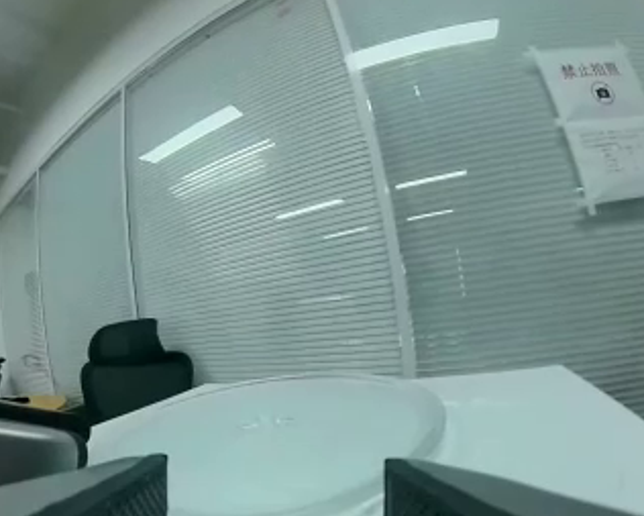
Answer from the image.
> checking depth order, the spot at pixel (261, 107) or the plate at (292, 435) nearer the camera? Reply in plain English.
In the comparison between the spot at pixel (261, 107) and the plate at (292, 435), the closer to the camera is the plate at (292, 435).
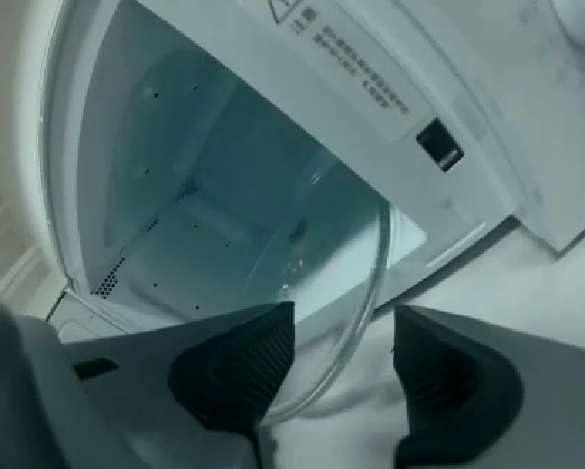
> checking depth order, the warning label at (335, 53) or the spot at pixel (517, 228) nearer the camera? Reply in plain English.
In the comparison between the warning label at (335, 53) and the spot at pixel (517, 228), the closer to the camera is the warning label at (335, 53).
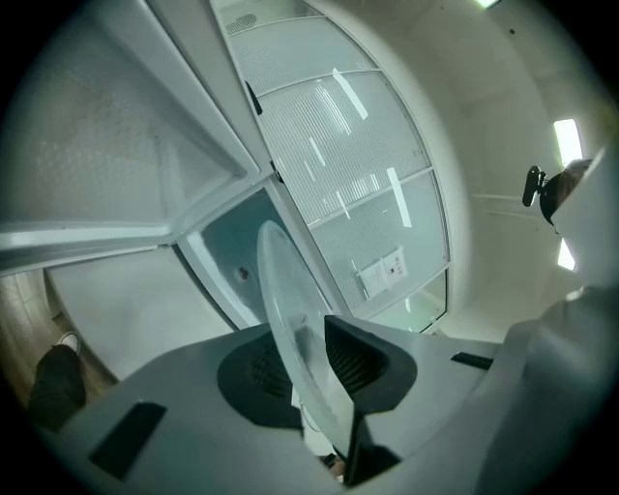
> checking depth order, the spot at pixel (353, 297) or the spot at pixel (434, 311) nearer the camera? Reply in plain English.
In the comparison between the spot at pixel (353, 297) and the spot at pixel (434, 311), the closer to the camera is the spot at pixel (353, 297).
